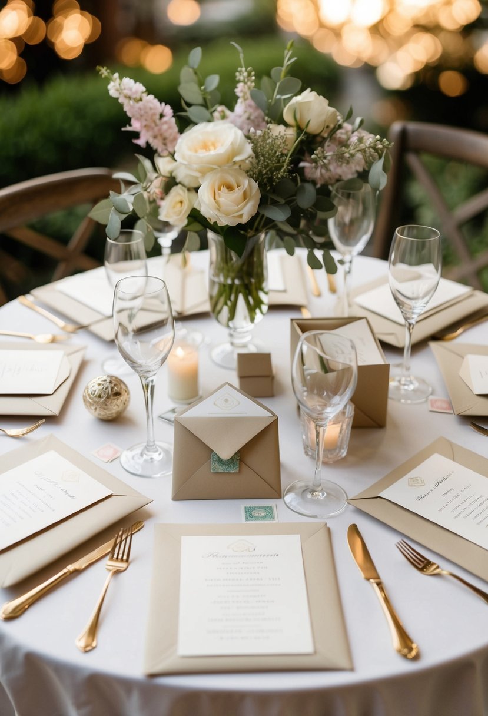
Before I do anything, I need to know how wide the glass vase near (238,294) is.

around 7.3 cm

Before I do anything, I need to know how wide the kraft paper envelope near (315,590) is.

around 17.0 cm

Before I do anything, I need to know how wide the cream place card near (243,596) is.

around 11.6 cm

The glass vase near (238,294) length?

around 16.3 cm

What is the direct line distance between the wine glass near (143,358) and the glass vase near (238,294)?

around 24.3 cm

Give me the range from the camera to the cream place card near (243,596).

around 94.8 cm

